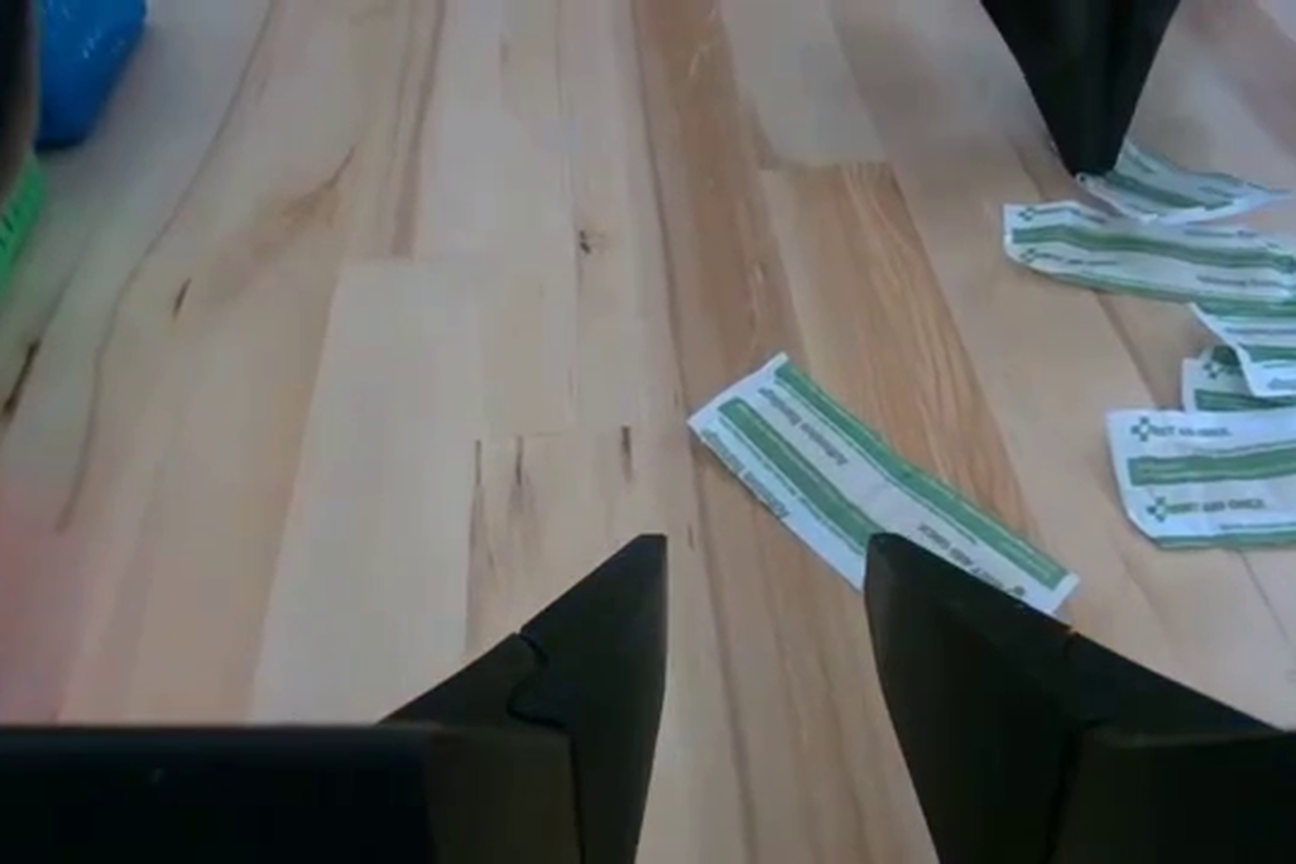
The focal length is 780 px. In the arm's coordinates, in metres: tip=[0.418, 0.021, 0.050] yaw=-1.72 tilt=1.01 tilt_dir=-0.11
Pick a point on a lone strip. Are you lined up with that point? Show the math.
Lone strip: at (872, 471)
Spot straight below the gripper: (771, 712)
Gap right in the image ≈ 0.027 m
Gap up in the image ≈ 0.056 m
Image right, in the arm's axes = (cos(yaw), sin(yaw)) = (cos(-1.72), sin(-1.72)) = (-0.149, -0.989)
Image up, in the arm's axes = (-sin(yaw), cos(yaw)) = (0.989, -0.149)
Move = gap right * image right + gap up * image up = 0.027 * (-0.149, -0.989) + 0.056 * (0.989, -0.149) = (0.051, -0.035) m
Goal = tip + move = (0.418, 0.021) + (0.051, -0.035) = (0.469, -0.014) m
Length of the move = sqrt(0.051^2 + (-0.035)^2) = 0.062 m
Lined up (within 0.02 m)? 0.062 >= 0.02, so no
